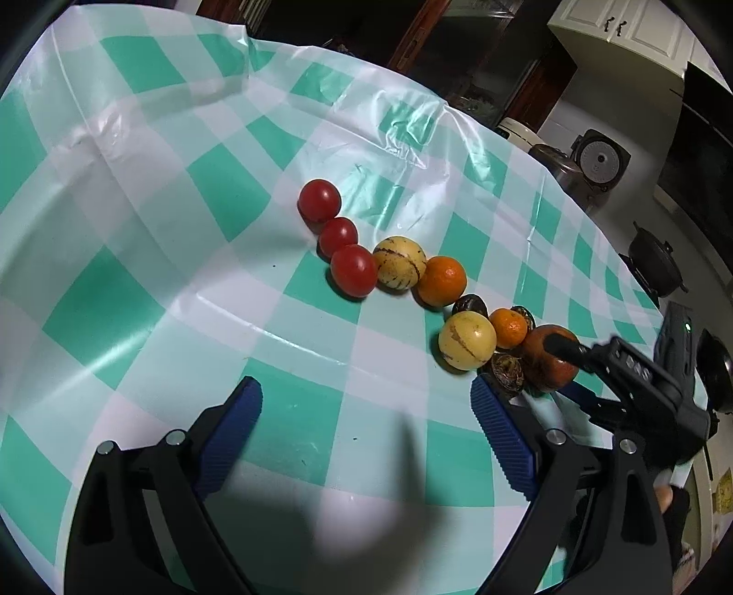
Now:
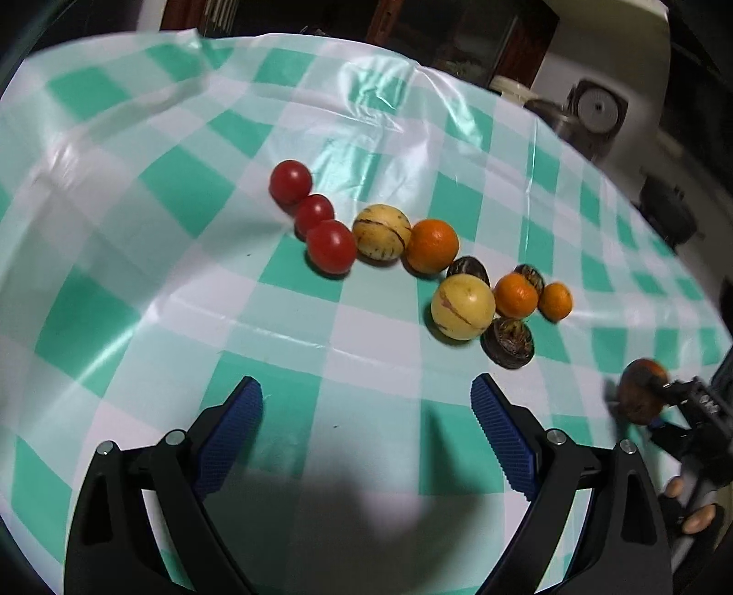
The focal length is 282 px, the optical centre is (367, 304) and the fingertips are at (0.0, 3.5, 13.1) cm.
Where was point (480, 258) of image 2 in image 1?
[482, 297]
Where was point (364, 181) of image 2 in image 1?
[386, 210]
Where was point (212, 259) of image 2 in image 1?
[240, 264]
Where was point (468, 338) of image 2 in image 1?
[468, 369]
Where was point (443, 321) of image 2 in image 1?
[450, 352]
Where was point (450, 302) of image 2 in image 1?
[459, 336]
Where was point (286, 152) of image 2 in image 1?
[316, 170]
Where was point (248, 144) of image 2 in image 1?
[281, 155]
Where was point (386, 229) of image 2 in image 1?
[407, 261]
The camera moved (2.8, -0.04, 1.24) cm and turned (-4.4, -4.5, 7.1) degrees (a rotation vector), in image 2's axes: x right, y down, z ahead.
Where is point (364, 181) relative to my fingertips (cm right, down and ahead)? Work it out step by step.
Match in image 1: (386, 210)
Lens distortion: small
Without the rotation = (386, 210) rotated by (4.4, 4.5, -7.1) degrees = (396, 181)
Parallax in x = 396 - 364 = 32 px
Pixels from centre = 396 - 367 = 29 px
Depth = (focal length * move right - pixels from centre * move ahead) / parallax = (282 * 2.8 - 29 * 1.24) / 32 = (789.6 - 35.96) / 32 = 753.64 / 32 = 23.6 cm
Right of the camera: about -0.2 cm
Down from the camera: about -11.1 cm
From the fingertips = (right, down, depth) - fingertips = (-0.2, -11.1, 23.6) - (0.0, 3.5, 13.1) = (-0.2, -14.6, 10.5) cm
Would closing now pinch that exact spot? no
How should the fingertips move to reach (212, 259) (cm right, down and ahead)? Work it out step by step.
Match in image 1: (240, 264)
Lens distortion: too large to triangulate
Depth by eye: about 16.3 cm
Right of the camera: about -10.1 cm
Down from the camera: about -3.0 cm
From the fingertips = (right, down, depth) - fingertips = (-10.1, -3.0, 16.3) - (0.0, 3.5, 13.1) = (-10.1, -6.5, 3.2) cm
Would closing now pinch that exact spot? no
